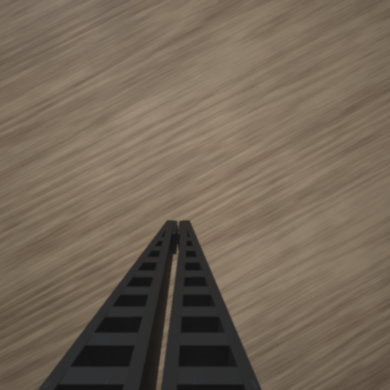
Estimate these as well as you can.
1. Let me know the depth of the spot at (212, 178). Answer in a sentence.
Measured from the camera, the spot at (212, 178) is 22.0 cm away.
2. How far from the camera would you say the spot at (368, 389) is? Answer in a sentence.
The estimated depth of the spot at (368, 389) from the camera is 22.0 cm.
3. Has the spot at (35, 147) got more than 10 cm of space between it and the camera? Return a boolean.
True
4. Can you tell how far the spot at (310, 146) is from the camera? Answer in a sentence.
The spot at (310, 146) sits 22.3 cm from the camera.
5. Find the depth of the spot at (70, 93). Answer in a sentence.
Measured from the camera, the spot at (70, 93) is 21.8 cm away.
